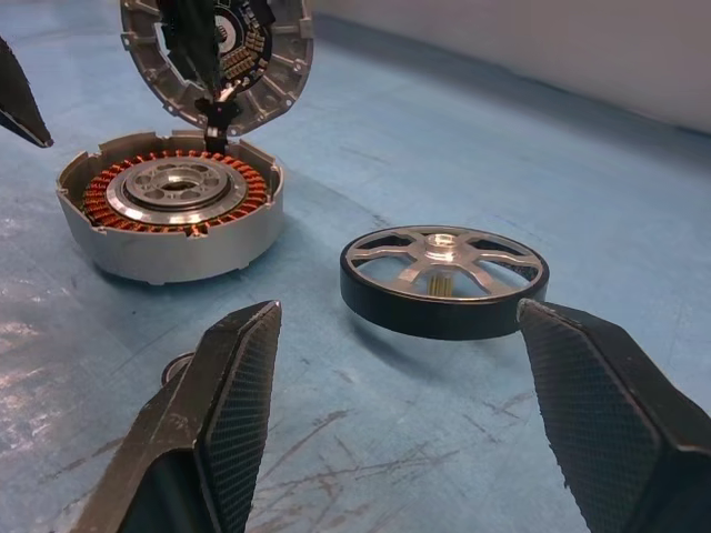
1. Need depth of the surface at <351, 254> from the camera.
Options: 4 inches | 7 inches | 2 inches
7 inches
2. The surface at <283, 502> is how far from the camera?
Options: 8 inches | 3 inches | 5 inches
5 inches
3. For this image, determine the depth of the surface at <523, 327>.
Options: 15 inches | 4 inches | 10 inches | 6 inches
4 inches
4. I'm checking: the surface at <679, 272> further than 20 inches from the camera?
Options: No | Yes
No
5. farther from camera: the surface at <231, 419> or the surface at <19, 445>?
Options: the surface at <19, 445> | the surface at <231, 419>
the surface at <19, 445>
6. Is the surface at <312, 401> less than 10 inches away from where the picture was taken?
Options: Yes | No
Yes
